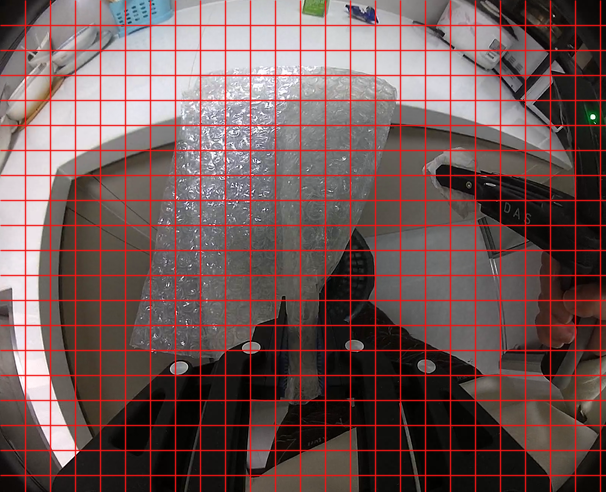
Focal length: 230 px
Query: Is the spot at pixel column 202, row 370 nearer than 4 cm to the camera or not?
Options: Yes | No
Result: No
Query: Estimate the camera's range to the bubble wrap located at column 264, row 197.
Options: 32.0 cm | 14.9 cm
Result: 14.9 cm
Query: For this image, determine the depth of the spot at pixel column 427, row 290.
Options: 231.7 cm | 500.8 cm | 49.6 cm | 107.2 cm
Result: 107.2 cm
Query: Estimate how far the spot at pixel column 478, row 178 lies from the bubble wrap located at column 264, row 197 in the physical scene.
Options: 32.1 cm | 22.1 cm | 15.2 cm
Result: 15.2 cm
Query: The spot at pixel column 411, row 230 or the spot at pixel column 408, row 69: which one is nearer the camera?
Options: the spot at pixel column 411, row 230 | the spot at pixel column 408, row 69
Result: the spot at pixel column 408, row 69
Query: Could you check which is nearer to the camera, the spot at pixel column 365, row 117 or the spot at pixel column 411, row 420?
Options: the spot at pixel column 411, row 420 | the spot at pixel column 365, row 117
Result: the spot at pixel column 411, row 420
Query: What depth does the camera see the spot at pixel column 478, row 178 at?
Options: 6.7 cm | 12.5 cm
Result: 12.5 cm
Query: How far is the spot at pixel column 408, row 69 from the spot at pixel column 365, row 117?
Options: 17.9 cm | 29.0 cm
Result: 29.0 cm
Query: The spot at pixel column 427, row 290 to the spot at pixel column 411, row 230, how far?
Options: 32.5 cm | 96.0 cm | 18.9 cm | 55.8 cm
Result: 32.5 cm
